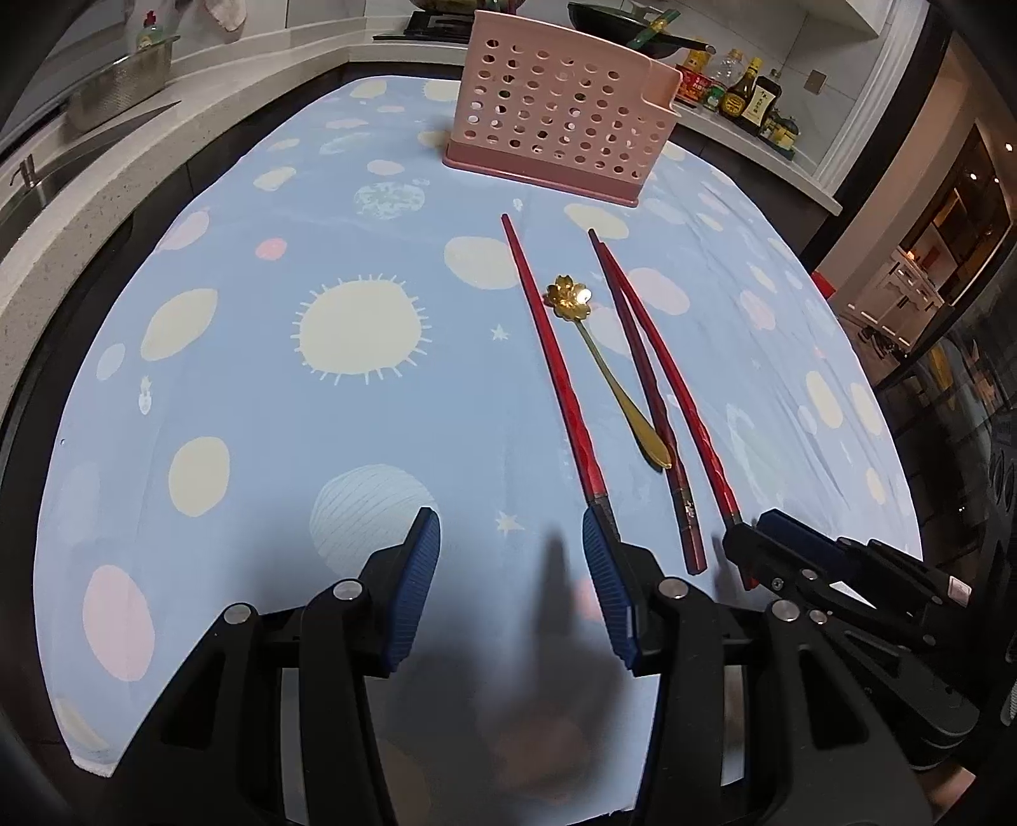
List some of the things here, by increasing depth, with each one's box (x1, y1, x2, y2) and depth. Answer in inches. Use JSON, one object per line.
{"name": "red chopstick", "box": [589, 229, 707, 575], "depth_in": 6.1}
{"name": "red chopstick", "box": [502, 214, 615, 527], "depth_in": 6.2}
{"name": "red chopstick", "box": [592, 233, 742, 527], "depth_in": 6.6}
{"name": "gold flower spoon", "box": [543, 275, 672, 469], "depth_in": 8.1}
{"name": "pink plastic basket", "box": [444, 11, 682, 206], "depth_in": 9.2}

